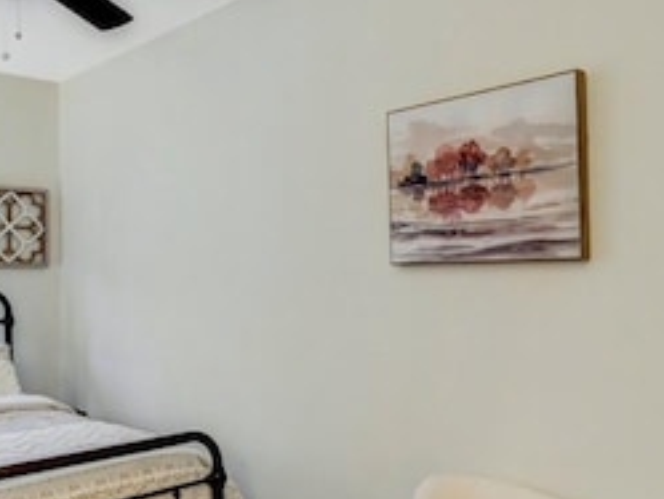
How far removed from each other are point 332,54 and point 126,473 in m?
1.79

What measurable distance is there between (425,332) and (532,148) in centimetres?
74

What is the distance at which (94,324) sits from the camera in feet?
14.5

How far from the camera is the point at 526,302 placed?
248 centimetres

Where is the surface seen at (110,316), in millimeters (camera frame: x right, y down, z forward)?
(-1296, 387, 4311)

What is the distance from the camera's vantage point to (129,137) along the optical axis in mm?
4179

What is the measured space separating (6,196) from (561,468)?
3.52m

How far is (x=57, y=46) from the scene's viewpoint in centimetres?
405

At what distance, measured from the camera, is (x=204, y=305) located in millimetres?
3678

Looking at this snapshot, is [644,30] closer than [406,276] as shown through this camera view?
Yes

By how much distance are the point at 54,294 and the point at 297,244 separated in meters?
2.21

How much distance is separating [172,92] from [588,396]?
252 cm

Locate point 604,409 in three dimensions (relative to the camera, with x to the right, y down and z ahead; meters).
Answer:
(0.78, 0.47, 2.31)

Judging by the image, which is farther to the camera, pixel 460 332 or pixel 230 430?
pixel 230 430

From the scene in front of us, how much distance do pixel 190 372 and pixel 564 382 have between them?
77.6 inches

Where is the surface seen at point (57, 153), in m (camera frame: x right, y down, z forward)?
(-1.78, -0.62, 4.75)

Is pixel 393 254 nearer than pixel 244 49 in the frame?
Yes

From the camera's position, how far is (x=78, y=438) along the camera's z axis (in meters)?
2.91

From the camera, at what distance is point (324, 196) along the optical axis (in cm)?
311

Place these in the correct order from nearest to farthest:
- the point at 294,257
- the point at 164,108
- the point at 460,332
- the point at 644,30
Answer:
the point at 644,30 < the point at 460,332 < the point at 294,257 < the point at 164,108

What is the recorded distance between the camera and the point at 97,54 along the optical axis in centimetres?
421

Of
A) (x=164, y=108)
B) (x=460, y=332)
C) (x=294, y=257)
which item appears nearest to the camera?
(x=460, y=332)

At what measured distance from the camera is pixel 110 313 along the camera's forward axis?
14.1 ft
